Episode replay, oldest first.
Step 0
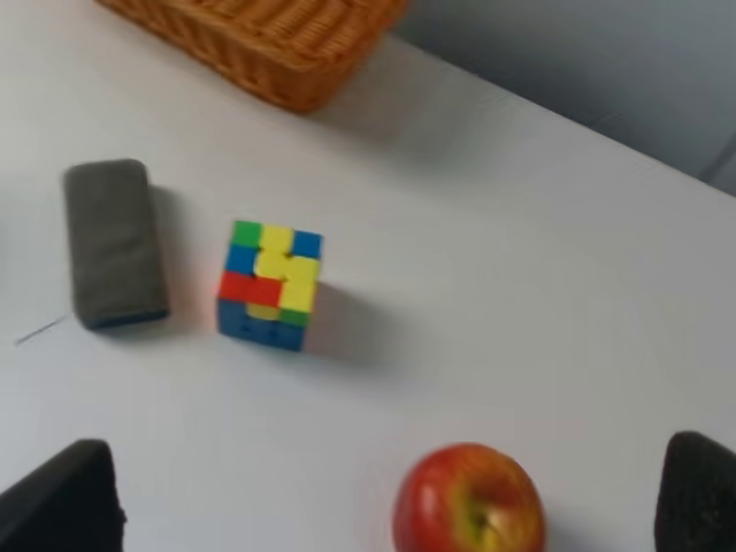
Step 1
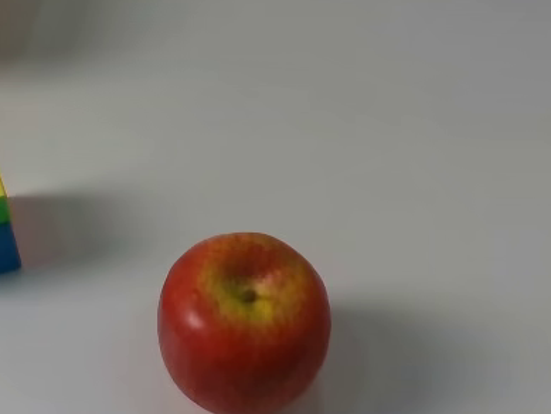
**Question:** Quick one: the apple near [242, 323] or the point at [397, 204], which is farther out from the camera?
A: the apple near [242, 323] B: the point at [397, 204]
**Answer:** B

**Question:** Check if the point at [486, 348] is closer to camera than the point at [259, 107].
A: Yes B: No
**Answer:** A

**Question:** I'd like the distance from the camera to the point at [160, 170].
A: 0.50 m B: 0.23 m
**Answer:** A

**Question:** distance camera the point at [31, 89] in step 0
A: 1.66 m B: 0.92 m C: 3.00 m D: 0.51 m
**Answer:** D

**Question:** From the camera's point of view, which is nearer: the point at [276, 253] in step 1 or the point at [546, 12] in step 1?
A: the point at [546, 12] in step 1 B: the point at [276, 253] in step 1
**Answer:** B

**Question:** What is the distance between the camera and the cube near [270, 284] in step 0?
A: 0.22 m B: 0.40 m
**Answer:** B

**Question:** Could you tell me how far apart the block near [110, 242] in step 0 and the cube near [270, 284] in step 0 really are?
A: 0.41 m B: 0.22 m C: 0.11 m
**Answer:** C

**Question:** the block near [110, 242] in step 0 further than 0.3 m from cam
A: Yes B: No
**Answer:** A

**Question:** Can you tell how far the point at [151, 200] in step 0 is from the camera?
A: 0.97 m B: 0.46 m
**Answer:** B

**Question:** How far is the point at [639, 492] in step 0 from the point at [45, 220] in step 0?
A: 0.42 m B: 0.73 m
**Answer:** A

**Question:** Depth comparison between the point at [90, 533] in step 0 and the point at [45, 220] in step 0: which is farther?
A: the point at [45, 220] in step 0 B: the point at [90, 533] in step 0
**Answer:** A

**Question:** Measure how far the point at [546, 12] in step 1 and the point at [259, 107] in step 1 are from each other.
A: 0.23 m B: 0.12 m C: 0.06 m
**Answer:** A

